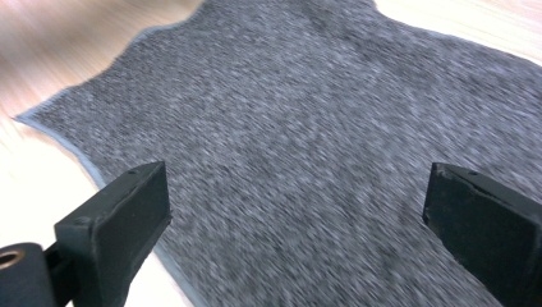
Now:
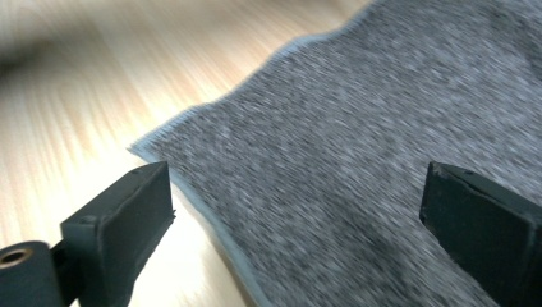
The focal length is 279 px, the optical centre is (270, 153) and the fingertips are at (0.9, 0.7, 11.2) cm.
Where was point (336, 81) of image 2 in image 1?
[177, 54]
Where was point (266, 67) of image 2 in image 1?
[124, 51]
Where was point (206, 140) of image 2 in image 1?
[76, 105]
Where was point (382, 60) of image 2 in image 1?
[210, 35]
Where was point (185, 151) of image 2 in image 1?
[62, 116]
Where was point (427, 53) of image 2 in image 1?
[241, 25]
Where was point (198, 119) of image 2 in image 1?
[71, 93]
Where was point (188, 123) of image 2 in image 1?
[63, 97]
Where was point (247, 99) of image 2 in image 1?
[108, 74]
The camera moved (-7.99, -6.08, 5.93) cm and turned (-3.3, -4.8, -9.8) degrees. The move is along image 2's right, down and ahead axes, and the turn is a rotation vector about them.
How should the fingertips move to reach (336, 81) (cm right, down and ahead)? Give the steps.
Match in image 1: (177, 54)
Lens distortion: small
Without the rotation = (177, 54) rotated by (3.3, 4.8, 9.8) degrees = (220, 25)
Shift in x = 220 - 336 = -116 px
Pixels from centre = 220 - 270 = -50 px
Depth = (focal length * move right - pixels from centre * move ahead) / shift = (279 * (-7.99) - (-50) * 5.93) / (-116) = (-2229.21 - (-296.5)) / (-116) = -1932.71 / (-116) = 16.7 cm
Right of the camera = (x - centre x) * depth / focal length = (336 - 270) * 16.7 / 279 = 4.0 cm
Down from the camera = (y - centre y) * depth / focal length = (81 - 153) * 16.7 / 279 = -4.3 cm
Offset = (right, down, depth) - fingertips = (4.0, -4.3, 16.7) - (0.9, 0.7, 11.2) = (3.1, -5.0, 5.5) cm
Is that point where the fingertips would close? no
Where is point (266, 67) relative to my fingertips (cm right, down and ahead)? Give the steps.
Match in image 1: (124, 51)
Lens distortion: small
Without the rotation = (124, 51) rotated by (3.3, 4.8, 9.8) degrees = (170, 15)
Shift in x = 170 - 266 = -96 px
Pixels from centre = 170 - 270 = -100 px
Depth = (focal length * move right - pixels from centre * move ahead) / shift = (279 * (-7.99) - (-100) * 5.93) / (-96) = (-2229.21 - (-593)) / (-96) = -1636.21 / (-96) = 17.0 cm
Right of the camera = (x - centre x) * depth / focal length = (266 - 270) * 17.0 / 279 = -0.2 cm
Down from the camera = (y - centre y) * depth / focal length = (67 - 153) * 17.0 / 279 = -5.2 cm
Offset = (right, down, depth) - fingertips = (-0.2, -5.2, 17.0) - (0.9, 0.7, 11.2) = (-1.1, -5.9, 5.8) cm
Is that point where the fingertips would close? no
